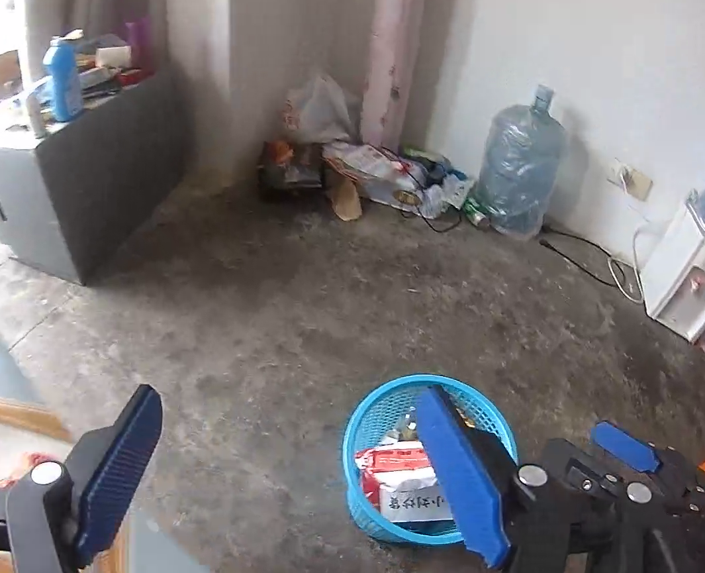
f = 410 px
Where in the image do you see any table, and how far from the camera (in inches)?
<33, 441>, 7.3 inches
Estimate the camera's range to the dark cabinet. In inches, please.
30.0 inches
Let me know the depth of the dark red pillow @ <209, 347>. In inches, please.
Not in view
